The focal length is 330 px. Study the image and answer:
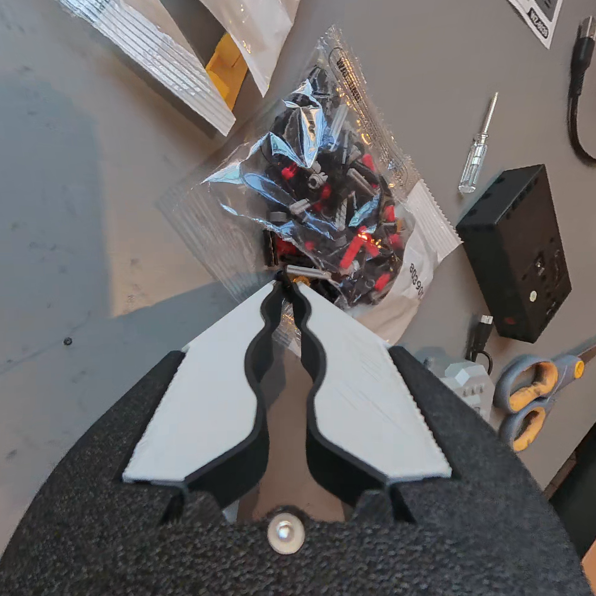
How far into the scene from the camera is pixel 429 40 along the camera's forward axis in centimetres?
18.2

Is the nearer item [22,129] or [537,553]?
[537,553]

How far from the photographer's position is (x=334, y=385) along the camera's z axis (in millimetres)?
83

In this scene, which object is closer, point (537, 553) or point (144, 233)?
point (537, 553)

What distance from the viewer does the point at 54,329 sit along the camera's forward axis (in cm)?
11.3

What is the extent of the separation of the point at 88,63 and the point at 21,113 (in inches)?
1.03

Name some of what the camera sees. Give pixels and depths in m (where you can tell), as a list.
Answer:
- screwdriver (476, 150): 0.205 m
- cable (578, 72)
- black box (515, 249): 0.207 m

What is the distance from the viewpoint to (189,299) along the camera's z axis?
0.446ft

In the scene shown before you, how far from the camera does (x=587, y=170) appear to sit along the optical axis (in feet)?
0.95

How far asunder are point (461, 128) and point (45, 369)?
0.782 ft

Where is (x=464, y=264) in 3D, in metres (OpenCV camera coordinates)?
(0.109, -0.021, 0.224)

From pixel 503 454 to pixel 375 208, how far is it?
0.368ft

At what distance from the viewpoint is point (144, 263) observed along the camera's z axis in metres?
0.13

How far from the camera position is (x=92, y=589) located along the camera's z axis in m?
0.04

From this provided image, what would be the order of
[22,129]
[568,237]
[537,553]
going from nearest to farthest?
1. [537,553]
2. [22,129]
3. [568,237]

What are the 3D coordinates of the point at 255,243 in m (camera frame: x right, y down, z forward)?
(-0.019, -0.023, 0.147)

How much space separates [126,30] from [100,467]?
124mm

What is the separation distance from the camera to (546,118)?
0.806 feet
